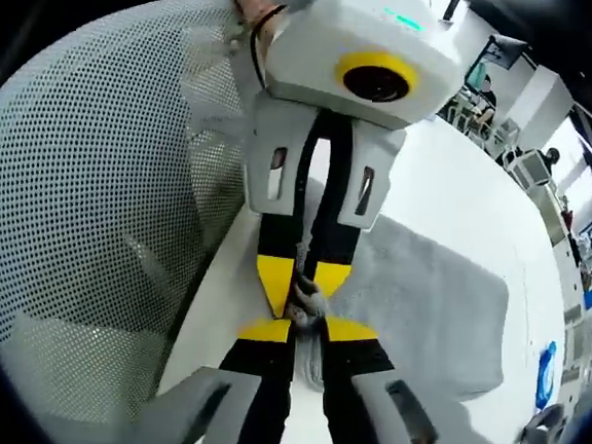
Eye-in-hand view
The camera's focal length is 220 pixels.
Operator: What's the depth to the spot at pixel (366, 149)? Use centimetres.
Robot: 10.4
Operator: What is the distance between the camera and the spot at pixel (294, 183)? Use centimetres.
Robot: 10.5
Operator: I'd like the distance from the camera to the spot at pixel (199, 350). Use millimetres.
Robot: 133
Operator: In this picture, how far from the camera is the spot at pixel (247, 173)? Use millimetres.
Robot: 105
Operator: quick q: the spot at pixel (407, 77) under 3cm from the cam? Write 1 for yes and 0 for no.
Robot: 0
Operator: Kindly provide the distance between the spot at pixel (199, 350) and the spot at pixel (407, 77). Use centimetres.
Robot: 19.7
